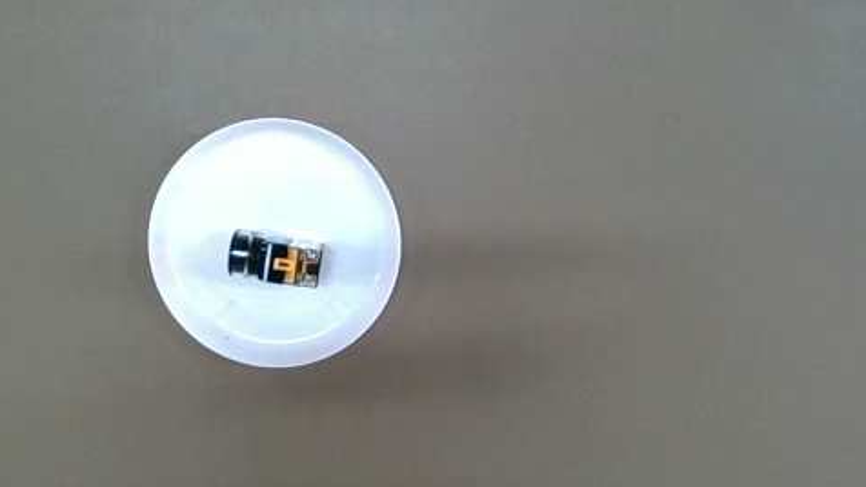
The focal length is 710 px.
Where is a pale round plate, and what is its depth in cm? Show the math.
Location: (282, 177)
Endpoints: (148, 242), (399, 242)
Size in pixels = 399 - 148 = 251 px
True size ≈ 18.6 cm
Depth = focal length · true size / size in pixels = 710 · 18.6 / 251 = 52.6 cm
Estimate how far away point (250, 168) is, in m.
0.526
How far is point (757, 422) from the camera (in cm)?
55.8
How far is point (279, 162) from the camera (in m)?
0.526
